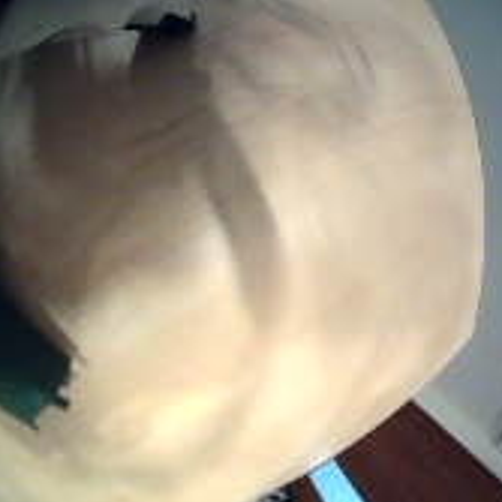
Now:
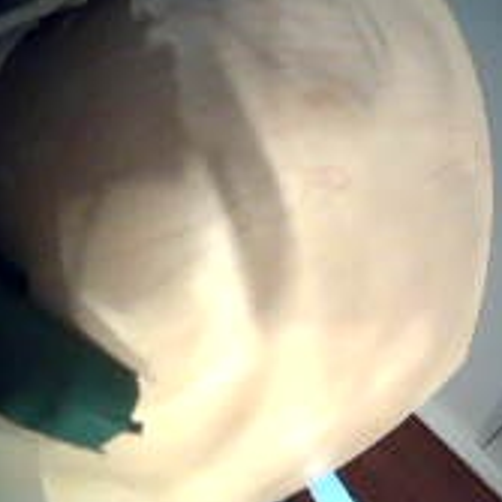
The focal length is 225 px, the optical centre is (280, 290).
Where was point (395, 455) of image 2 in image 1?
[402, 452]
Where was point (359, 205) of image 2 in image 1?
[317, 127]
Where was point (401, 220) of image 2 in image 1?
[369, 149]
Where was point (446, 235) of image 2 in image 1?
[428, 177]
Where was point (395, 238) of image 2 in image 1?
[365, 167]
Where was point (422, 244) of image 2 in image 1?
[399, 180]
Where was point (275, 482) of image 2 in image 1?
[259, 463]
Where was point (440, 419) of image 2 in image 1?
[447, 413]
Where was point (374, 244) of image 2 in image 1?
[340, 169]
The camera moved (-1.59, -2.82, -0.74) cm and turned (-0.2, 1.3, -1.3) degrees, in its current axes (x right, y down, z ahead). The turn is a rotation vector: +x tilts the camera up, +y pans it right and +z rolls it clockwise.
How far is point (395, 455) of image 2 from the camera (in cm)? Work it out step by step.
Match in image 1: (402, 452)
Lens distortion: too large to triangulate
Depth by eye: about 111.7 cm
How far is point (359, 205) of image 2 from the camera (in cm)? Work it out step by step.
Match in image 1: (317, 127)
Lens distortion: too large to triangulate
Depth by eye: about 7.8 cm
